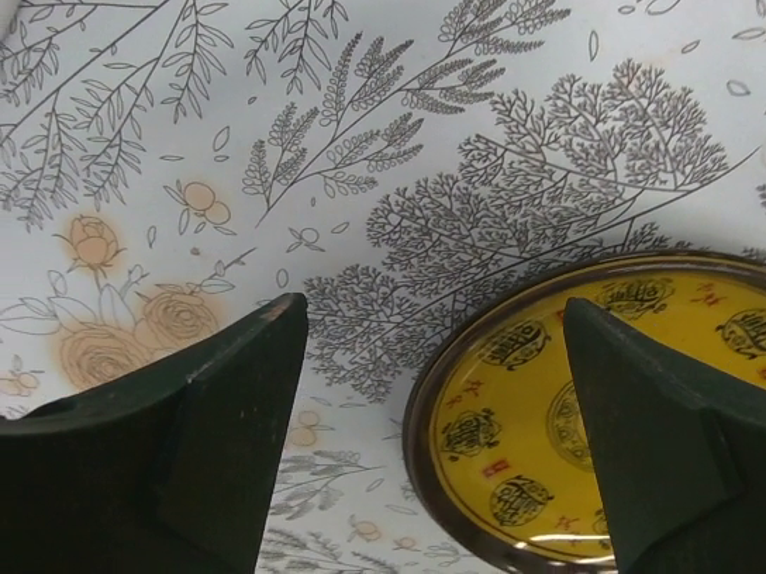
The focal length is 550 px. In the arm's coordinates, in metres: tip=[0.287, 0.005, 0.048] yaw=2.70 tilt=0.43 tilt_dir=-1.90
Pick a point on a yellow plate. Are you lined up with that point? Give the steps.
Yellow plate: at (496, 450)
Going straight down, the gripper lands at: (441, 252)
Offset right in the picture ≈ 0.022 m
Offset up in the picture ≈ -0.076 m
Picture right, in the arm's axes = (cos(yaw), sin(yaw)) = (cos(2.70), sin(2.70)) = (-0.904, 0.427)
Picture up, in the arm's axes = (-sin(yaw), cos(yaw)) = (-0.427, -0.904)
Move = offset right × picture right + offset up × picture up = 0.022 × (-0.904, 0.427) + (-0.076) × (-0.427, -0.904) = (0.013, 0.078) m
Target = tip + move = (0.287, 0.005) + (0.013, 0.078) = (0.300, 0.083) m
Distance to move = √(0.013² + 0.078²) = 0.079 m
Lined up (within 0.02 m)? 0.079 ≥ 0.02, so no
